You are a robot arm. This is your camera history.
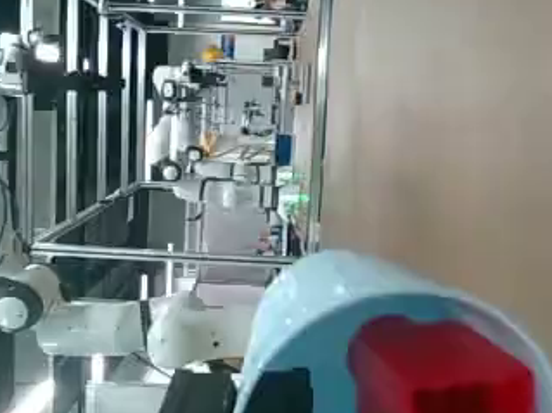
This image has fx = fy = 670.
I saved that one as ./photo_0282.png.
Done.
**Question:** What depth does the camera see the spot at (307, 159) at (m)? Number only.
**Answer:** 3.14

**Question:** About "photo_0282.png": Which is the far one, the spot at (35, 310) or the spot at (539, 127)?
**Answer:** spot at (35, 310)

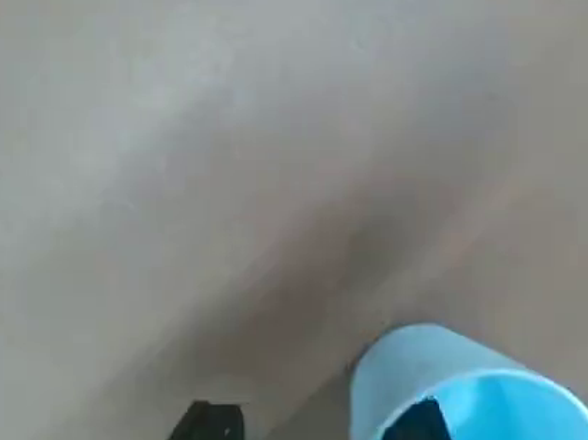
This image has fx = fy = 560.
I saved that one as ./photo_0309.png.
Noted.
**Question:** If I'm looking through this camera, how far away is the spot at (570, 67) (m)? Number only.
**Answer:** 0.22

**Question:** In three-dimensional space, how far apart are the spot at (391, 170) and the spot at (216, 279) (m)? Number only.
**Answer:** 0.08

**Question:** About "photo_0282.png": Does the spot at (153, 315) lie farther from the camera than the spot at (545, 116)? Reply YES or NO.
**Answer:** YES.

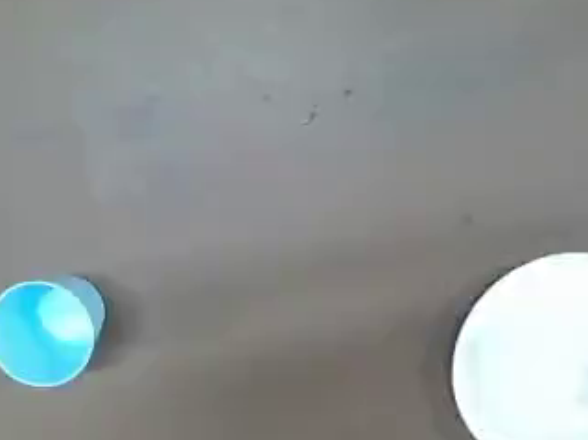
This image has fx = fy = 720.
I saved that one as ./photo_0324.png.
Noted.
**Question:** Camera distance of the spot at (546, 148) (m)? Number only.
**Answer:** 0.57

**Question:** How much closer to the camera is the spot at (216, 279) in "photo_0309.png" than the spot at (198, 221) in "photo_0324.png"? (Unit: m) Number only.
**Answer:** 0.35

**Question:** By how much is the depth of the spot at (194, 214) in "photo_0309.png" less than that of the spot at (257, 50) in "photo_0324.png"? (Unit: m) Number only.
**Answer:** 0.34

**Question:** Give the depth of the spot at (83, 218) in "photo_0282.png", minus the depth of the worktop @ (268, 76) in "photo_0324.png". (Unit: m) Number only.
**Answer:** 2.79

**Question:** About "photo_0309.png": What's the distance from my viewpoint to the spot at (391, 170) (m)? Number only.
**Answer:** 0.22

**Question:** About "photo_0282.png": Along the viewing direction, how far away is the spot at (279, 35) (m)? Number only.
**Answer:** 4.84

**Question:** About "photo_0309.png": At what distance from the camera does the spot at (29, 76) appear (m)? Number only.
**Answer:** 0.20

